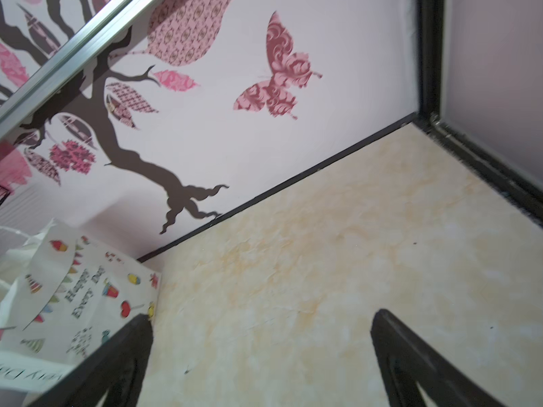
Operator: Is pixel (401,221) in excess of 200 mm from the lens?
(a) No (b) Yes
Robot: b
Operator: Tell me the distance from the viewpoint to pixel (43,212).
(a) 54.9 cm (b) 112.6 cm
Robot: a
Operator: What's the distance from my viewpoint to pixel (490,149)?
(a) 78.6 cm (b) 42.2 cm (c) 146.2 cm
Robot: b
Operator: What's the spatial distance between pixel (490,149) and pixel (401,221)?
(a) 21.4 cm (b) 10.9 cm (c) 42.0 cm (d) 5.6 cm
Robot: a
